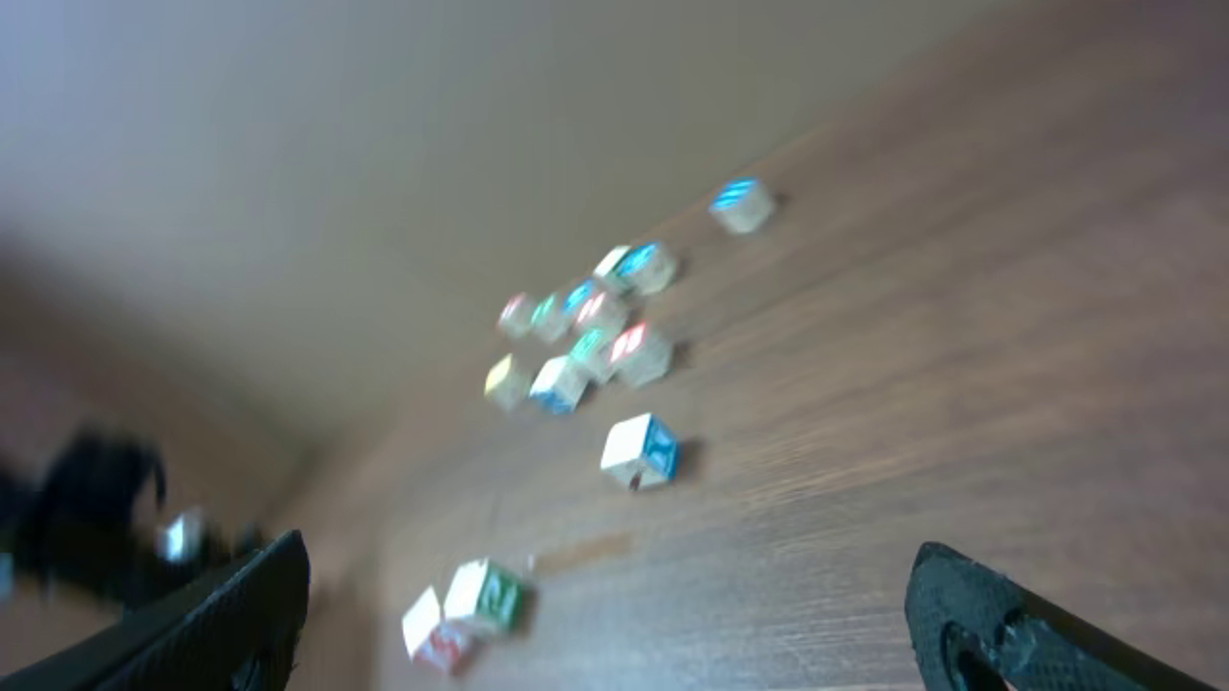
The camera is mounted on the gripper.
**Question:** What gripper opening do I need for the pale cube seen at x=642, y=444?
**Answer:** 4.5 centimeters

